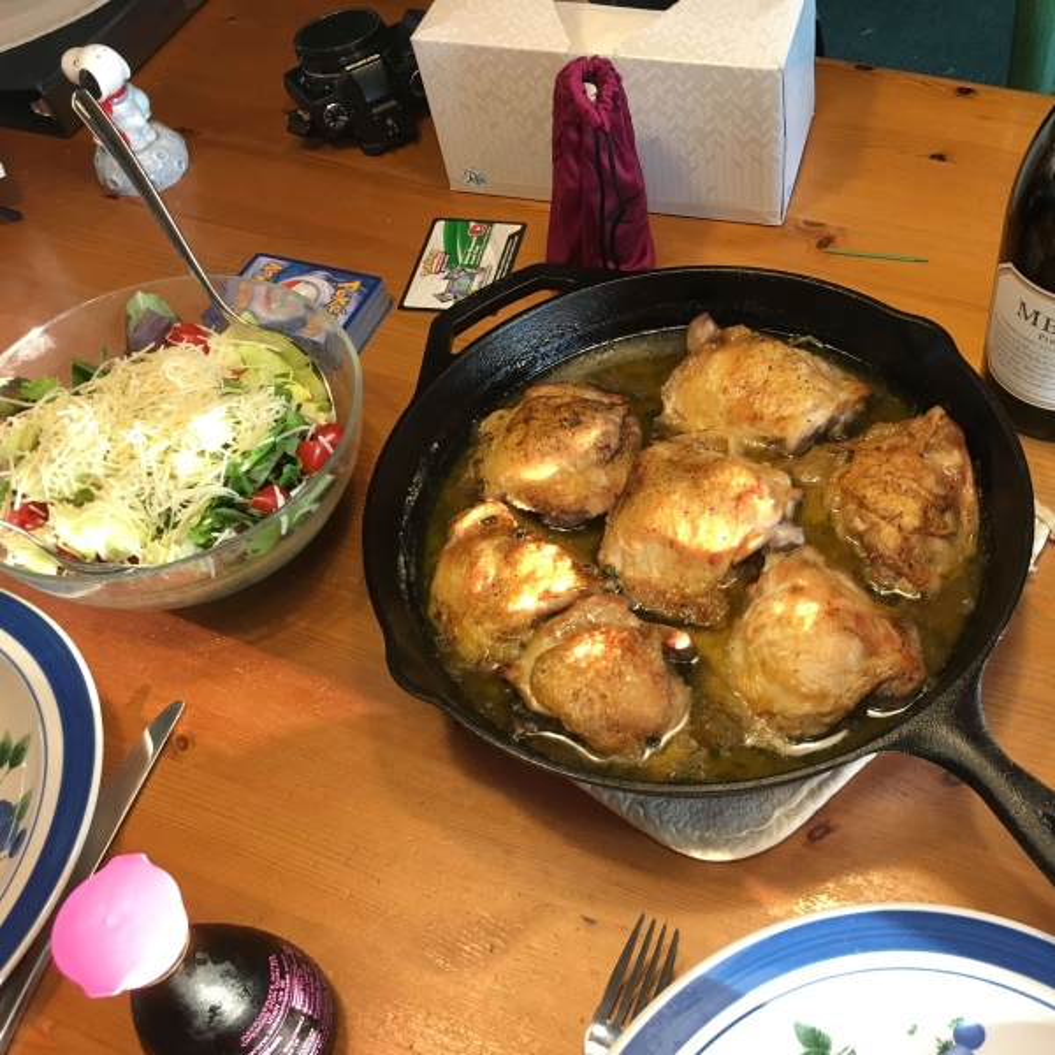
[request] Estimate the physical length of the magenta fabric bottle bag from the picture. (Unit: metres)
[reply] Around 0.123 m
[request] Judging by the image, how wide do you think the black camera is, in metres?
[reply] Around 0.102 m
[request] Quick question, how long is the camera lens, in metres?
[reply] Around 0.062 m
